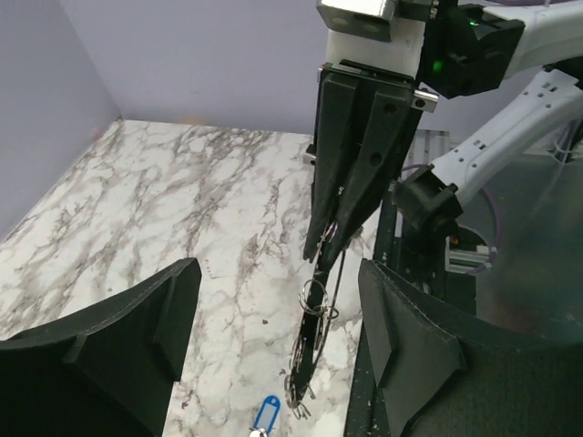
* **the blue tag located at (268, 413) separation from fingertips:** 14.9 in
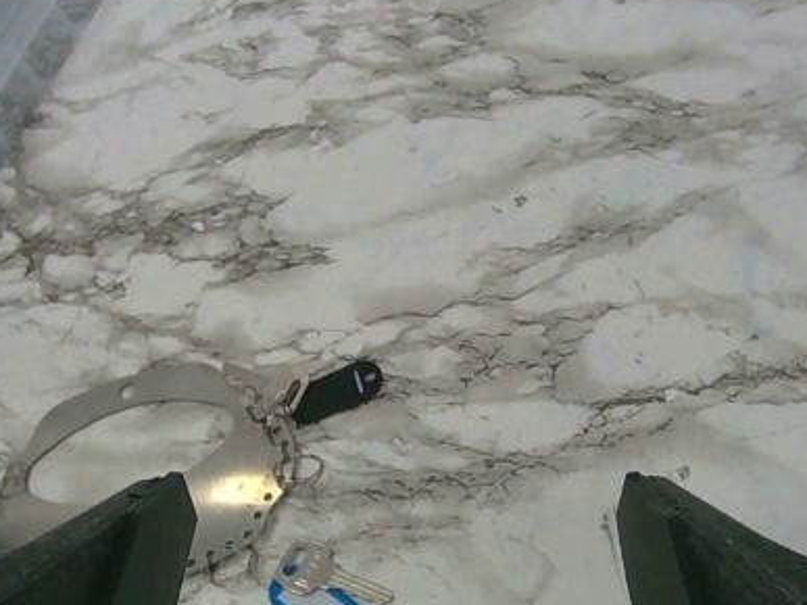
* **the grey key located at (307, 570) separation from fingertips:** 8.7 in
